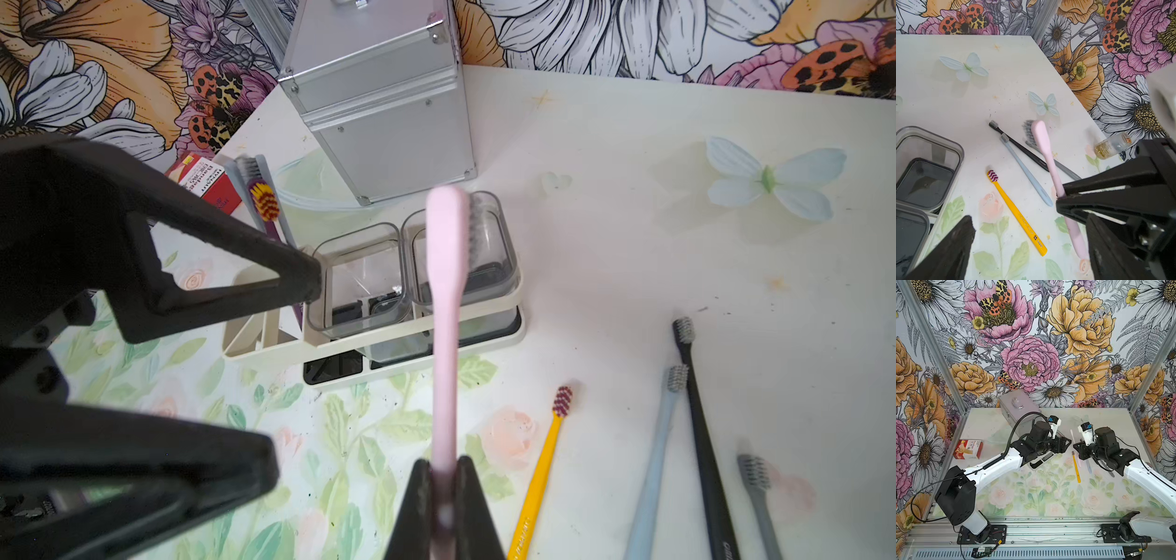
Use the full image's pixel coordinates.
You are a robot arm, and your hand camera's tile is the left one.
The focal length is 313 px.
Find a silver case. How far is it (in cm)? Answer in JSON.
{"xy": [384, 96], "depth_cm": 29.7}
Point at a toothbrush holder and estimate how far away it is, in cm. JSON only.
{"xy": [252, 340], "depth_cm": 23.7}
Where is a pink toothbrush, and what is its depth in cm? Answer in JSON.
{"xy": [444, 314], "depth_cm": 8.7}
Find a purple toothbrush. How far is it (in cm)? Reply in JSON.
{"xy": [263, 202], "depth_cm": 20.3}
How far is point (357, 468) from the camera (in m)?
0.29
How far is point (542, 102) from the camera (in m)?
0.41
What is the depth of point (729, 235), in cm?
28.5
